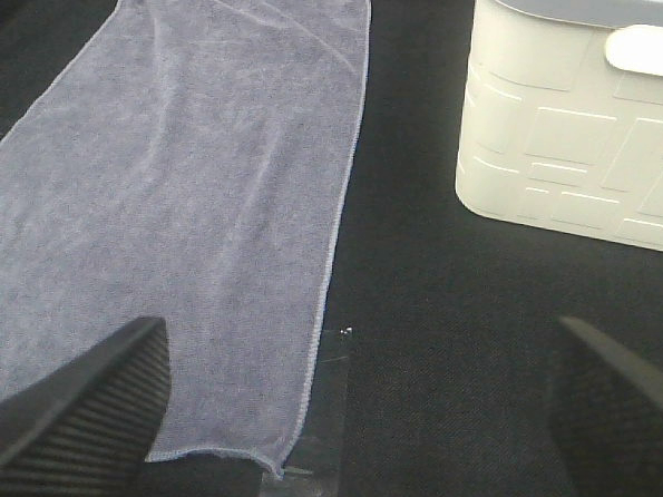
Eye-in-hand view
How much further along its pointing direction must the tool tip go to reach the level of the cream plastic bin seen at (587, 126)?
[A] 40.8 centimeters
[B] 82.4 centimeters
[C] 10.0 centimeters
[D] 20.2 centimeters
D
Tell me the sideways distance I'd have to cover to line up with the cream plastic bin seen at (587, 126).
[A] 13.1 centimeters left
[B] 13.1 centimeters right
B
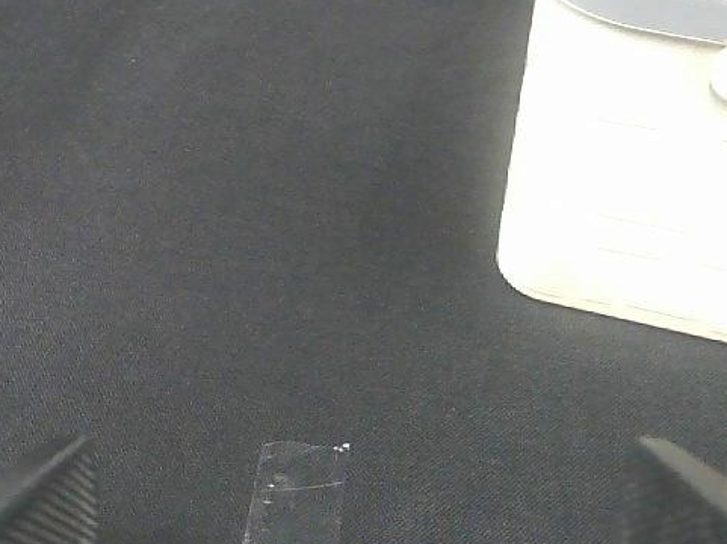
How much further along its pointing direction must the tool tip go to reach the level of the cream plastic bin seen at (674, 194)?
[A] 5.6 centimeters
[B] 20.5 centimeters
[C] 13.3 centimeters
[D] 8.6 centimeters
B
Tell me the sideways distance I'd have to cover to line up with the cream plastic bin seen at (674, 194).
[A] 13.5 centimeters left
[B] 13.5 centimeters right
B
